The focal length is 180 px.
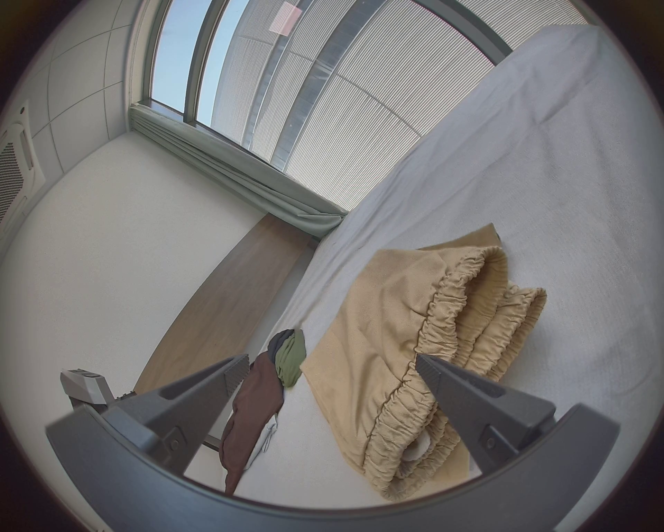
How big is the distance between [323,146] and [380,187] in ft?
1.596

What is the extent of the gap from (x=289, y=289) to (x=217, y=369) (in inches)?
42.93

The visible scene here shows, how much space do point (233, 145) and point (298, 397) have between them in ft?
5.086

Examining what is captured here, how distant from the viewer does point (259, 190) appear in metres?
1.129

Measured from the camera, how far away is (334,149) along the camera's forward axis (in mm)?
967

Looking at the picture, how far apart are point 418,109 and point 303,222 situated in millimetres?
969

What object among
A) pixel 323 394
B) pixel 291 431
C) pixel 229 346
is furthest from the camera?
pixel 229 346

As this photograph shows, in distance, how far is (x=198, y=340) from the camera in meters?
0.742

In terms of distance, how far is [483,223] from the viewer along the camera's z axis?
165mm

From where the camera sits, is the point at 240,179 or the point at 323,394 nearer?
the point at 323,394

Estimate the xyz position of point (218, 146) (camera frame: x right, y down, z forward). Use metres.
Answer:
(-0.797, -0.846, 0.991)

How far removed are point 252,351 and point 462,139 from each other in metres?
1.187

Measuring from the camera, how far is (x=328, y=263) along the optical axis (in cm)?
74.3

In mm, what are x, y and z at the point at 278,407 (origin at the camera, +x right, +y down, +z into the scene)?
(-117, 316, 331)

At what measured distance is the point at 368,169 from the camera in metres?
0.996

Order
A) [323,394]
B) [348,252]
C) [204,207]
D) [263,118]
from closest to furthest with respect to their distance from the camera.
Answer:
[323,394] → [348,252] → [263,118] → [204,207]

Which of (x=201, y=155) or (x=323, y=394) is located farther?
(x=201, y=155)

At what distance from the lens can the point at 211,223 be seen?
1.096 meters

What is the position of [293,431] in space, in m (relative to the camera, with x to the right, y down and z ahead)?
(-0.066, 0.284, 0.238)

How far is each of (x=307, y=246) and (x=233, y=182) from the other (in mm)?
737

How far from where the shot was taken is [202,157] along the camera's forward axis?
104.6 cm

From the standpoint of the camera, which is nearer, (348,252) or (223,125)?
(348,252)

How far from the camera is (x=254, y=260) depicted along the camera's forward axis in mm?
1096
